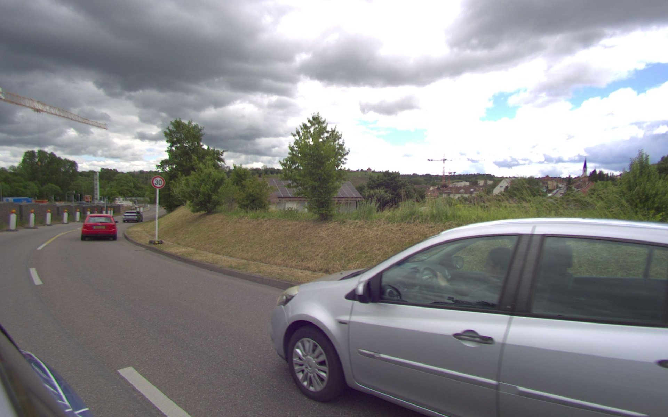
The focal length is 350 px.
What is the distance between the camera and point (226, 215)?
719 inches

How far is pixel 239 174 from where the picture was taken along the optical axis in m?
25.4

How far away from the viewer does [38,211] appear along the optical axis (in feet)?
113

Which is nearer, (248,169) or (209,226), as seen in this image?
(209,226)

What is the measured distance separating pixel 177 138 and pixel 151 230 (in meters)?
27.6

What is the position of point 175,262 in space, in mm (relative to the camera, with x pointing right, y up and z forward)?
(-4734, -1676, 10730)

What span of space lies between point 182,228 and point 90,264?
9461 mm

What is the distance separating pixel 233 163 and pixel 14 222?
16.0 metres

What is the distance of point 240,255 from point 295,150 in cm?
500

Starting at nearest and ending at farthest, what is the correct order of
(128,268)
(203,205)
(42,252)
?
1. (128,268)
2. (42,252)
3. (203,205)

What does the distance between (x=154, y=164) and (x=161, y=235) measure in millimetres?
32730

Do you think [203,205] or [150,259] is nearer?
[150,259]

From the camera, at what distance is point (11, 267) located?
31.0 feet

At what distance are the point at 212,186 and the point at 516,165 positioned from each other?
16827 mm

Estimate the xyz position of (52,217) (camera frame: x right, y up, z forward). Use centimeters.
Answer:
(-3026, -107, 3796)

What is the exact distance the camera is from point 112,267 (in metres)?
9.71

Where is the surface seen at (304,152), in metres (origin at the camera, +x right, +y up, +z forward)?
(-0.97, 2.15, 13.84)

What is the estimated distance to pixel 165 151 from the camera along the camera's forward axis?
48493mm

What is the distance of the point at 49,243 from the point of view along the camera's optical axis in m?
16.4

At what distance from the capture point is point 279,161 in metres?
15.0

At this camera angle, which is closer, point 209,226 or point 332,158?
point 332,158

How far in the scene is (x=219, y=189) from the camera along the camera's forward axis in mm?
19783

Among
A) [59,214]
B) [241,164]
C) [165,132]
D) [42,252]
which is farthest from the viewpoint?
[165,132]
